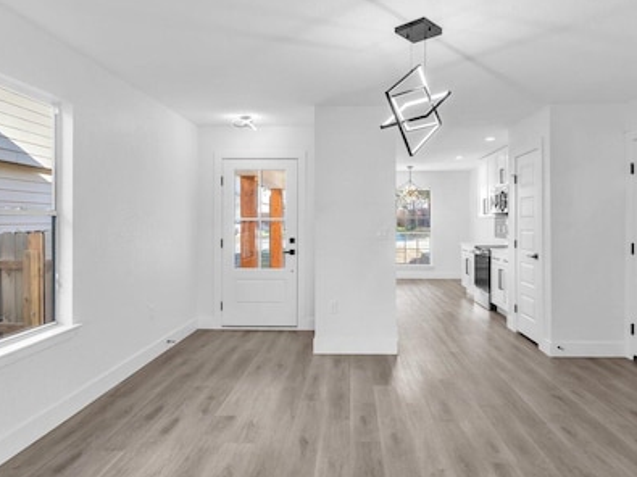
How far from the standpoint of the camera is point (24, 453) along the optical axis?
265cm

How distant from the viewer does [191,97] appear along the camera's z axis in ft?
14.1

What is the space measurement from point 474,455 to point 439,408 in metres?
0.66

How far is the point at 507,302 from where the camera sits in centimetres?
588

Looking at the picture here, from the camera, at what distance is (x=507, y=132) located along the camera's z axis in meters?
5.88

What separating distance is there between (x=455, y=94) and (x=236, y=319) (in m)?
3.63

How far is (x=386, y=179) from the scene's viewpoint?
4.47 meters

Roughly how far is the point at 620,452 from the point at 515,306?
2948 millimetres

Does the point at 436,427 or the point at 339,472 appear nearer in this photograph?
the point at 339,472

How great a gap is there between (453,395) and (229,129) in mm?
4000

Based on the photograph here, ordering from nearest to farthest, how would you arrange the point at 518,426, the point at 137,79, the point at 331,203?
1. the point at 518,426
2. the point at 137,79
3. the point at 331,203

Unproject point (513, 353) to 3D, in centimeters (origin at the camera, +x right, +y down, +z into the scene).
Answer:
(201, 118, 447)

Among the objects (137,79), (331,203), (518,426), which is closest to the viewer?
(518,426)

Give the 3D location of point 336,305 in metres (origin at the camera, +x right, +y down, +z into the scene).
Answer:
(0.19, 0.68, 4.54)

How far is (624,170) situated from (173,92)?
14.6ft

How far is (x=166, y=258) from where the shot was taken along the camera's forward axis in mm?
4732

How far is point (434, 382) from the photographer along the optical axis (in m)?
3.69

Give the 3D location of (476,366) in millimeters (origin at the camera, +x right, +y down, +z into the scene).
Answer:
(1480, 1191, 4072)

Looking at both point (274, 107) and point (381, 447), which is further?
point (274, 107)

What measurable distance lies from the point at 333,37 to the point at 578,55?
178 cm

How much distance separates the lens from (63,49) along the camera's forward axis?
3.04 metres

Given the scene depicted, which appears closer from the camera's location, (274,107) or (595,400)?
(595,400)

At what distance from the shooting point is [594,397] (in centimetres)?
332
